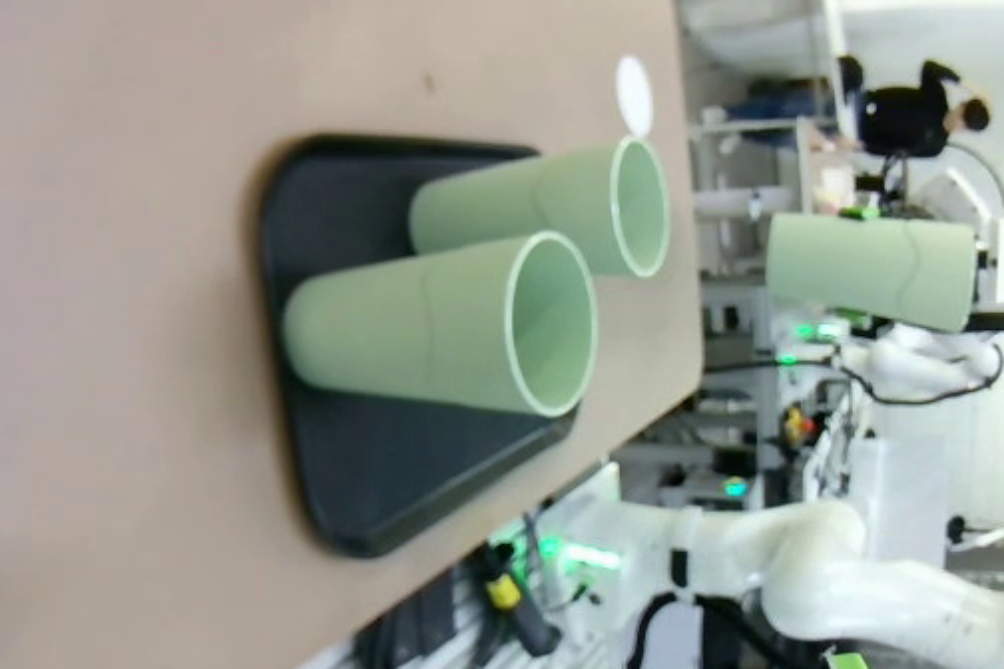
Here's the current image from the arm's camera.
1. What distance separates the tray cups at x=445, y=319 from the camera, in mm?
Seen from the camera, the tray cups at x=445, y=319 lies at a depth of 319 mm.
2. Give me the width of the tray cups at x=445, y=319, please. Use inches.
Side to side, the width of the tray cups at x=445, y=319 is about 2.9 in.
